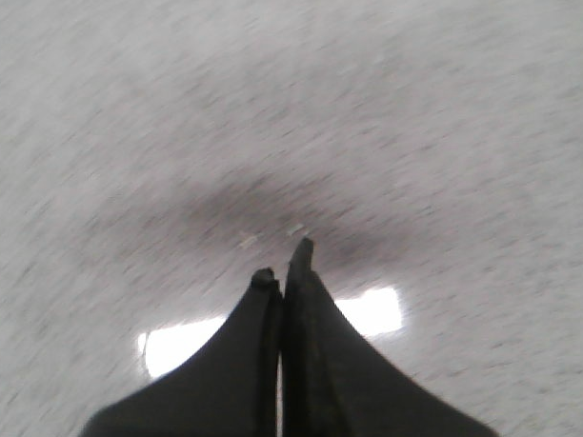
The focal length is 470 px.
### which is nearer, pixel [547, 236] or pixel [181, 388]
pixel [181, 388]

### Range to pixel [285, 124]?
25.5 cm

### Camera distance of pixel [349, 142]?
25.4 cm

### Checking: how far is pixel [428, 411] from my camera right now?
6.5 cm

